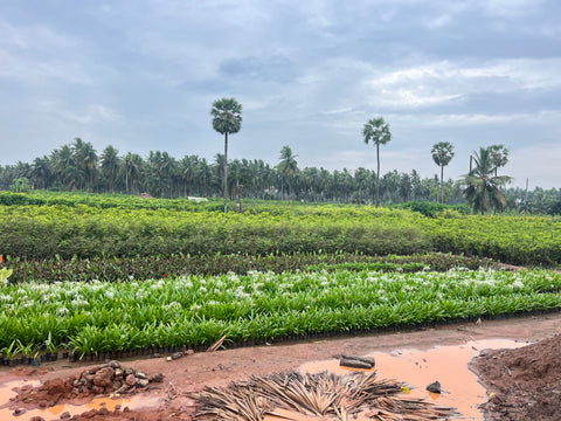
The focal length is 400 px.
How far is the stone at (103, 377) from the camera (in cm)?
363.0
